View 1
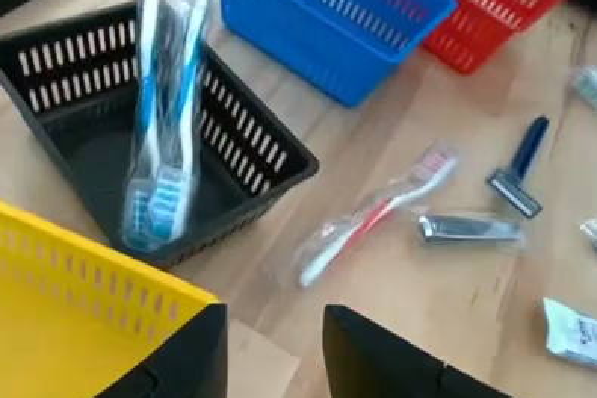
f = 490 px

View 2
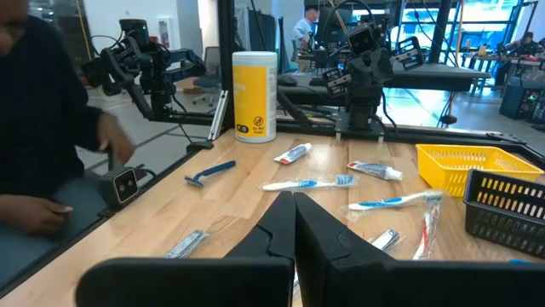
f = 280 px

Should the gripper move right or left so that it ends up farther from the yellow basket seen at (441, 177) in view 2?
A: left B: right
A
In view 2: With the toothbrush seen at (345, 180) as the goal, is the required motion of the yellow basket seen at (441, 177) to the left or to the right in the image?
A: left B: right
A
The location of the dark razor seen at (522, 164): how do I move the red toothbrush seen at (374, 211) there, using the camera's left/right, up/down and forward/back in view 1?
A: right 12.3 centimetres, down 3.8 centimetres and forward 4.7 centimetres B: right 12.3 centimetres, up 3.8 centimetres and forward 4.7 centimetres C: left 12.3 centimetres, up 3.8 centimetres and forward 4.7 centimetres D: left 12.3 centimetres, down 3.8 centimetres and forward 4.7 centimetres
B
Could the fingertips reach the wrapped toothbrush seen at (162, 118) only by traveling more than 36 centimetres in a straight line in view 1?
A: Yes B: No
B
